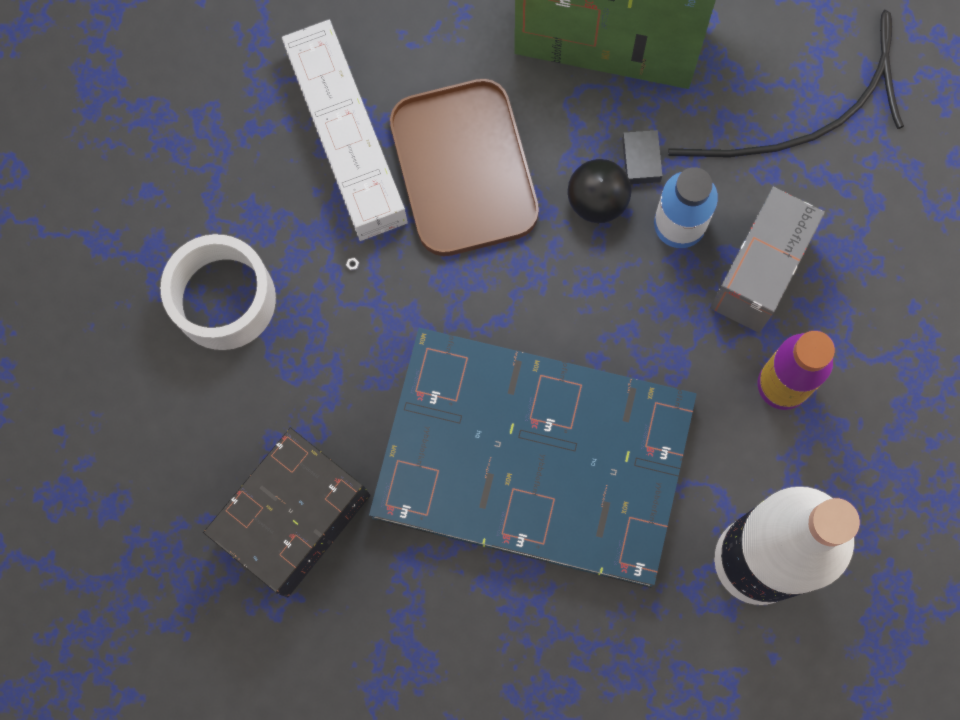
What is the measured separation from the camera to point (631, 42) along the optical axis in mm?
1267

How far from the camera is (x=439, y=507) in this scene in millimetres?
1227

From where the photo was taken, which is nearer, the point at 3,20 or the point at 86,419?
the point at 86,419

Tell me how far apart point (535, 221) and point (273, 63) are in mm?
291

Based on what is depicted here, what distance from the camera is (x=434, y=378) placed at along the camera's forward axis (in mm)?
1252

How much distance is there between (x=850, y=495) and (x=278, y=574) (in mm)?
494

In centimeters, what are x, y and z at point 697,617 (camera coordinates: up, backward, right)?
(-21.9, -122.9, 18.5)

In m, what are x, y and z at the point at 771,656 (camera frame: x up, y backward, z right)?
(-0.251, -1.221, 0.246)

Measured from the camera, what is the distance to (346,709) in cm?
121.8

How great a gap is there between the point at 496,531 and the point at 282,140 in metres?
0.414

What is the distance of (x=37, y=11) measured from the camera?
53.75 inches

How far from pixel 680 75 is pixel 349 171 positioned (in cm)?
31.3

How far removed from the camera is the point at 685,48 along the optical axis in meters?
1.255

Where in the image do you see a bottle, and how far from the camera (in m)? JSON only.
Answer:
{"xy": [796, 370], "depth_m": 1.160}

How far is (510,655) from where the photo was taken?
4.019 feet

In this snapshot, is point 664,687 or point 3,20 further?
point 3,20

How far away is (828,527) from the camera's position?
94.4 centimetres
